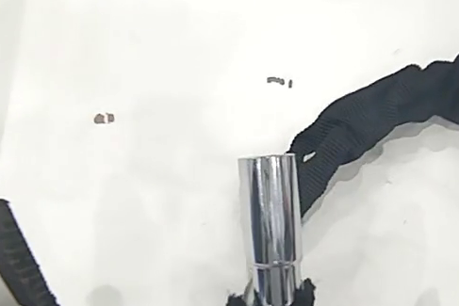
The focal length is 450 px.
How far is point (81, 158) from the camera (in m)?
0.194
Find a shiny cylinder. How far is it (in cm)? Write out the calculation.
Position in the image: (268, 177)
Edge pixels: (244, 234), (301, 230)
Span in pixels = √((301 - 244)² + (234 - 230)²) = 57 px
Actual span ≈ 1.6 cm
Distance = focal length · actual span / span in pixels = 450 · 1.6 / 57 = 12.6 cm
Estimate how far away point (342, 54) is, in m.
0.208
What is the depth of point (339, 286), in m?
0.168
